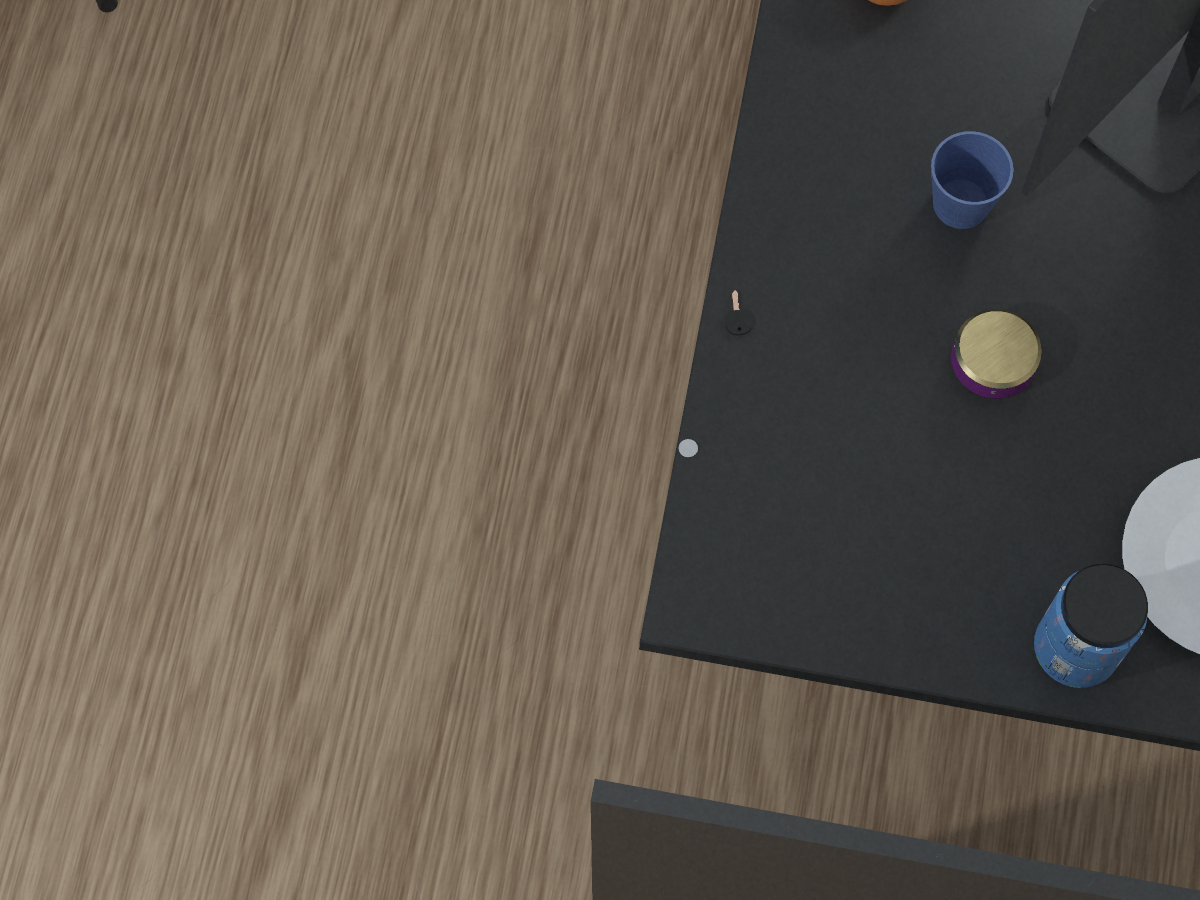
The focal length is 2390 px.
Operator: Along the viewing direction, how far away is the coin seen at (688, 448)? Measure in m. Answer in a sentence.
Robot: Its depth is about 2.35 metres.
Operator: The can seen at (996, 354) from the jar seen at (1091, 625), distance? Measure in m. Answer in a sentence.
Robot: The distance is about 0.33 metres.
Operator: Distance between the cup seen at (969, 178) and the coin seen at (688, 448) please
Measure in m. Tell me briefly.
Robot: Roughly 0.41 metres.
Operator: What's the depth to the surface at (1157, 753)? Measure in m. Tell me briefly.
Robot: Depth: 2.95 metres.
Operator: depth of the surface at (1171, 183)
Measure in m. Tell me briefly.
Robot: Estimated at 2.44 metres.
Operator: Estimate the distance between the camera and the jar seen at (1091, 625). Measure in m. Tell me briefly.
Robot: Looks like 2.14 metres.
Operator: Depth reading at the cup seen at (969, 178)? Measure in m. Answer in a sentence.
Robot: I'd estimate 2.44 metres.
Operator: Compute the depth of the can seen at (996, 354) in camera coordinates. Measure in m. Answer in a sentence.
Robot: The camera is 2.34 metres from the can seen at (996, 354).
